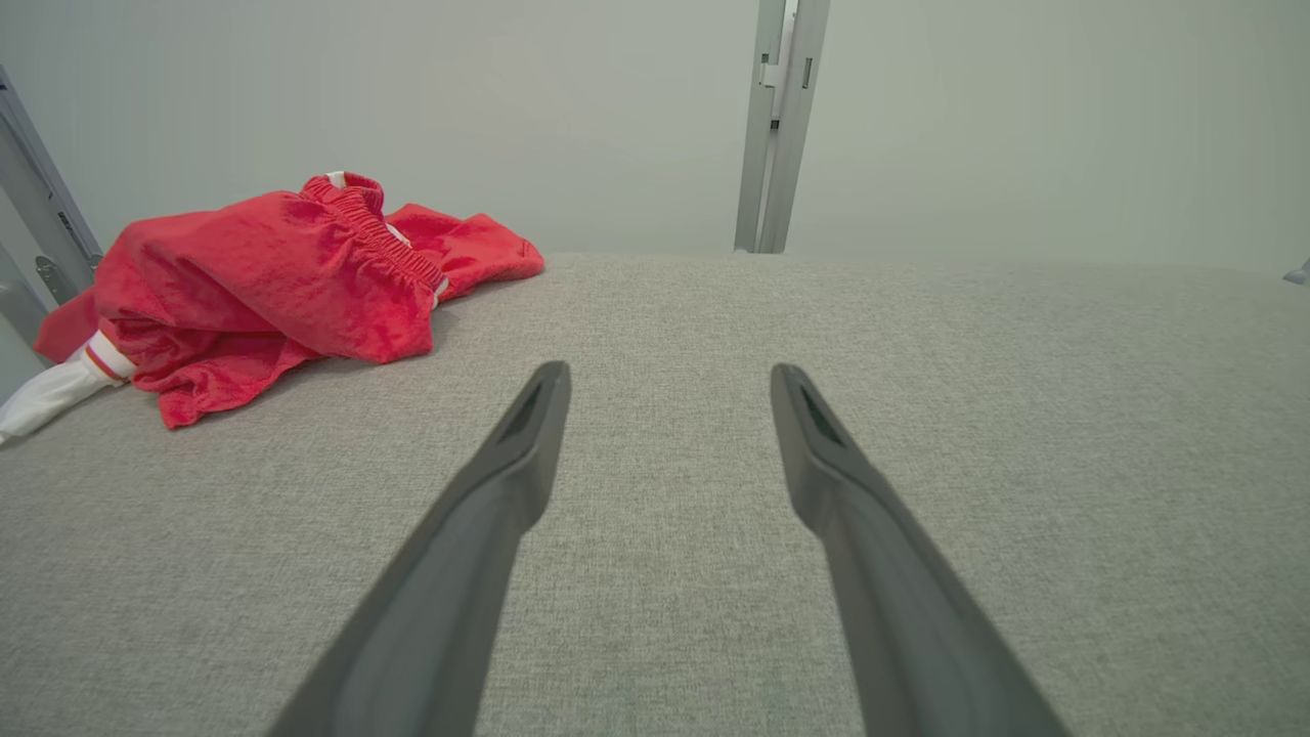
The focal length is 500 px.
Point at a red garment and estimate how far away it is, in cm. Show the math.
Location: (261, 285)
Endpoints: (256, 197), (305, 359)
Apparent span = sqrt((305 - 256)^2 + (359 - 197)^2) = 169 px
Physical span ≈ 8.7 cm
Depth = focal length * physical span / apparent span = 500 * 8.7 / 169 = 25.7 cm
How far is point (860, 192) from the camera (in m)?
0.701
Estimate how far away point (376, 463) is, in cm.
22.6
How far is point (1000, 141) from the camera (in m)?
0.658
